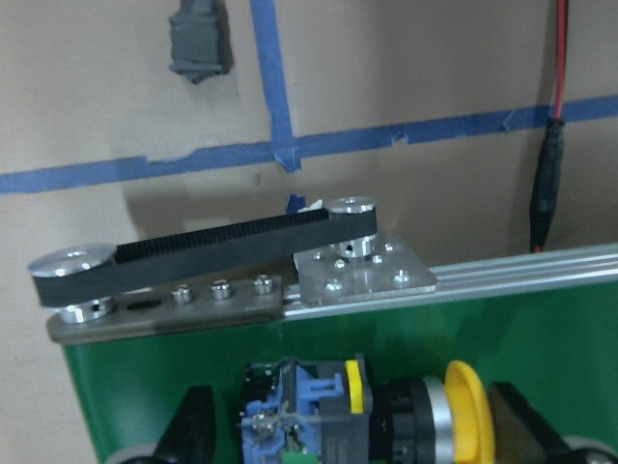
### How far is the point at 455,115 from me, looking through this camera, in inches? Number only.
8.1

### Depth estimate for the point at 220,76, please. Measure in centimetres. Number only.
19.3

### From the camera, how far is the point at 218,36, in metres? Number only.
0.178

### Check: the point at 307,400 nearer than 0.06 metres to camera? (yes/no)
No

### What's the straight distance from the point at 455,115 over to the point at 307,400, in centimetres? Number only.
14.1

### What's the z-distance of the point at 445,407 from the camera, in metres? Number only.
0.138

